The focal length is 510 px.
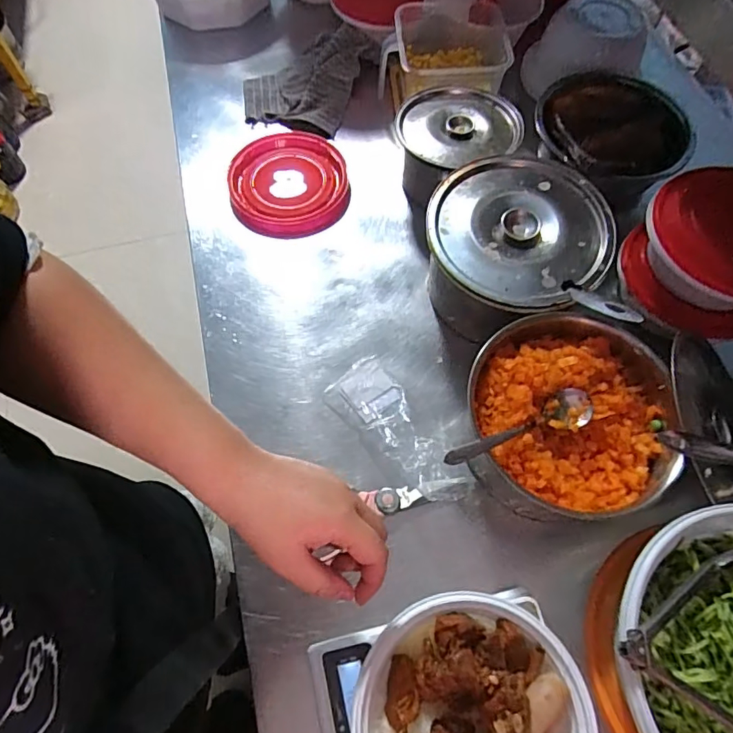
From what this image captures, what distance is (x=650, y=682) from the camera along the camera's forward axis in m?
0.394

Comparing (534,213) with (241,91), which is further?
(241,91)

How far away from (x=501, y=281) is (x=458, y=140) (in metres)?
0.225

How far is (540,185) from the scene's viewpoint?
0.574 meters

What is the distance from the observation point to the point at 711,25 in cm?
79.8

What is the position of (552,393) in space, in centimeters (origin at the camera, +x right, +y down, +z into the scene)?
(17.7, 2.5, 48.2)

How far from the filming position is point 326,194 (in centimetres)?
68.9

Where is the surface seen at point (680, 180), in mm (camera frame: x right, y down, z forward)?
(341, -202, 551)

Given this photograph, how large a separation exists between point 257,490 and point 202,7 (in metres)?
0.867

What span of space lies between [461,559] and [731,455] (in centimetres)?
25.8

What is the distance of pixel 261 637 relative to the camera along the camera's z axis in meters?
0.474

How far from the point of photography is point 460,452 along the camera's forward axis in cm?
43.4

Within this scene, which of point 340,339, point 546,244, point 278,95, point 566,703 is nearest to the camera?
point 566,703

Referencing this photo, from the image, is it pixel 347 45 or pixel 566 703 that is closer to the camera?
pixel 566 703

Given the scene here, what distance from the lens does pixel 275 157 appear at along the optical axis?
0.726 meters

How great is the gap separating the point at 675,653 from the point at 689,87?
0.886m

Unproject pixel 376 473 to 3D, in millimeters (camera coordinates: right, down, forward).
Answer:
(10, 111, 527)

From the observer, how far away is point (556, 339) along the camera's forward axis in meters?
0.522

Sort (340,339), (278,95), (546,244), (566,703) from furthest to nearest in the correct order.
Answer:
(278,95) > (340,339) > (546,244) > (566,703)

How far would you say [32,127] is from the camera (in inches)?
80.61

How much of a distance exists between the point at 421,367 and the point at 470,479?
0.148 meters

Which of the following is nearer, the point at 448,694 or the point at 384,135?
the point at 448,694

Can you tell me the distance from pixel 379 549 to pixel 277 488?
0.278 ft
